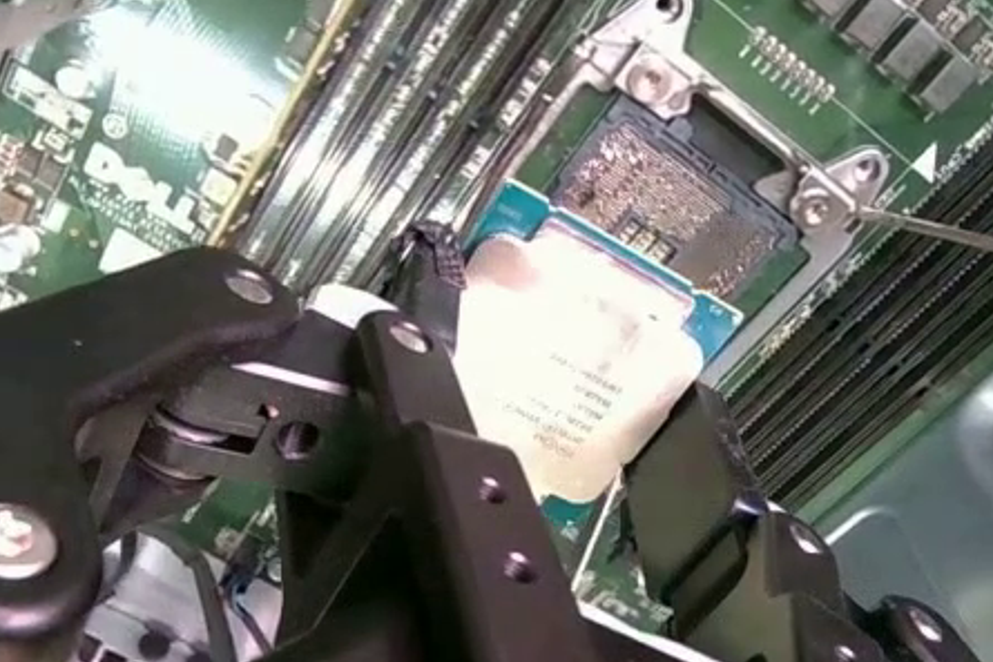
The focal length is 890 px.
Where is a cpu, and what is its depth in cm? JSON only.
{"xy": [574, 351], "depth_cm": 14.8}
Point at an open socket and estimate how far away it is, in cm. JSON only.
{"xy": [675, 170], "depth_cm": 19.0}
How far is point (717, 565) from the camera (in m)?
0.128
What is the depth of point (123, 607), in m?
0.293
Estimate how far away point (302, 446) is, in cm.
11.0
